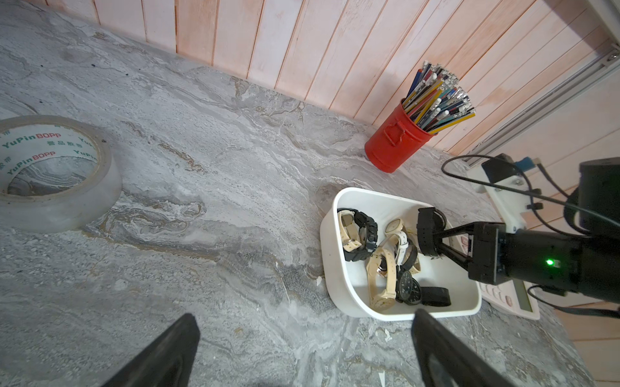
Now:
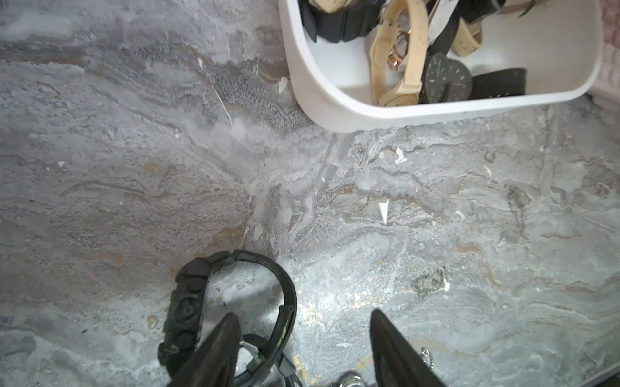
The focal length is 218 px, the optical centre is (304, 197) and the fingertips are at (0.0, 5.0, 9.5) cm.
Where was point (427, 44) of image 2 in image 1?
[396, 271]
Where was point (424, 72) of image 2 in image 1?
[396, 285]
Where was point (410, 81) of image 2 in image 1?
[390, 291]
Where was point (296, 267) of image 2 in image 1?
out of view
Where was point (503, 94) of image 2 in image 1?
[439, 302]
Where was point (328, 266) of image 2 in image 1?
out of view
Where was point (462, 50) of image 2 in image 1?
[412, 270]
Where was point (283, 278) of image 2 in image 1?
out of view
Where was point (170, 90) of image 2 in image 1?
[259, 279]
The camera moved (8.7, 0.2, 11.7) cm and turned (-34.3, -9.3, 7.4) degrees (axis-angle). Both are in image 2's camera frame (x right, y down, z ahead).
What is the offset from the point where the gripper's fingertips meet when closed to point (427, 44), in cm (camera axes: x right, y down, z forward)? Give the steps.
Match in image 1: (396, 271)
Lens distortion: small, but non-square pixels can throw off triangulation
Depth ≈ 15.5 cm
Right of the camera ≈ 8.8 cm
Down from the camera ≈ -10.2 cm
Offset = (right, down, depth) - fingertips = (8.8, -10.2, 15.5) - (0.0, 5.0, 9.5) = (8.8, -15.2, 6.0) cm
Is that point where the fingertips would close? no
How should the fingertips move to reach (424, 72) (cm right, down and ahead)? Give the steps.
Match in image 1: (396, 285)
Lens distortion: small, but non-square pixels can throw off triangulation
Depth ≈ 16.5 cm
Right of the camera ≈ 9.1 cm
Down from the camera ≈ -9.0 cm
Offset = (right, down, depth) - fingertips = (9.1, -9.0, 16.5) - (0.0, 5.0, 9.5) = (9.1, -14.0, 7.0) cm
Is that point where the fingertips would close? no
